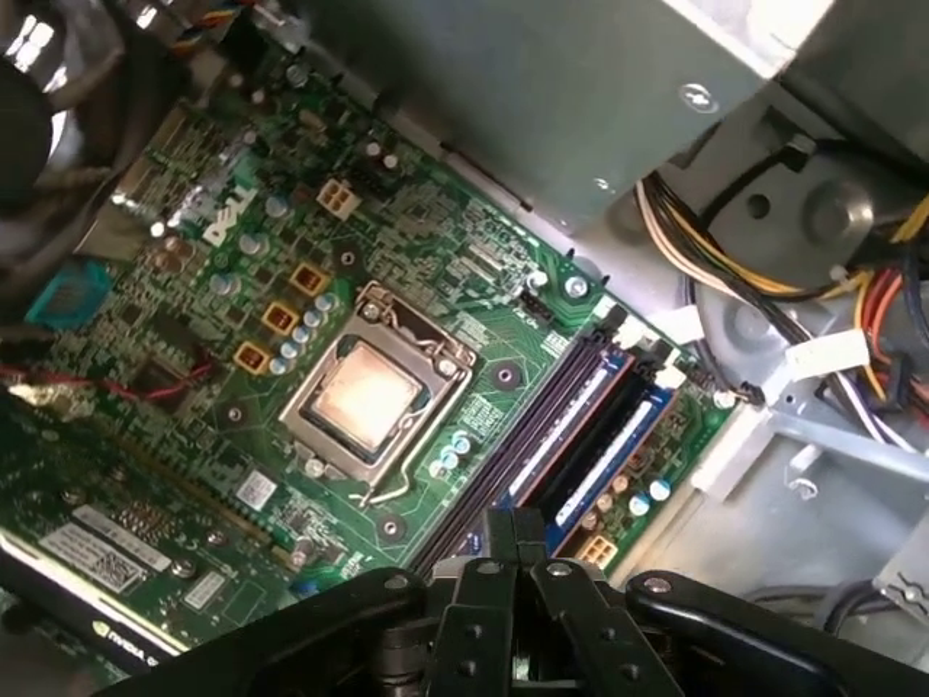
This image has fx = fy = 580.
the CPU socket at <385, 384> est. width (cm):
5.0
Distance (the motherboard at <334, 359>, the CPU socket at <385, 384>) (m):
0.021
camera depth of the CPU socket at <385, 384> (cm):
21.7
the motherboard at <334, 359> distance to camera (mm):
217
